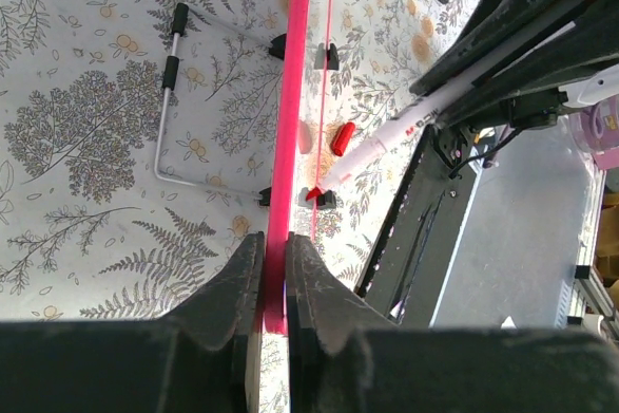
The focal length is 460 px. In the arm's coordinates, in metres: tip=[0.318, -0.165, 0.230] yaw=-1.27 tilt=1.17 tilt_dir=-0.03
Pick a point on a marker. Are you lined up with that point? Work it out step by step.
Marker: pixel (425, 107)
Going straight down, the gripper lands at: (91, 258)
Error right in the picture ≈ 0.048 m
Error up in the picture ≈ 0.051 m
Picture right, in the arm's axes = (cos(yaw), sin(yaw)) = (cos(-1.27), sin(-1.27)) = (0.296, -0.955)
Picture up, in the arm's axes = (-sin(yaw), cos(yaw)) = (0.955, 0.296)
Move = error right × picture right + error up × picture up = 0.048 × (0.296, -0.955) + 0.051 × (0.955, 0.296) = (0.063, -0.031) m
New position = tip + move = (0.318, -0.165) + (0.063, -0.031) = (0.381, -0.196) m
Distance to move = √(0.063² + (-0.031)²) = 0.070 m
Lined up (within 0.02 m)? 0.070 ≥ 0.02, so no
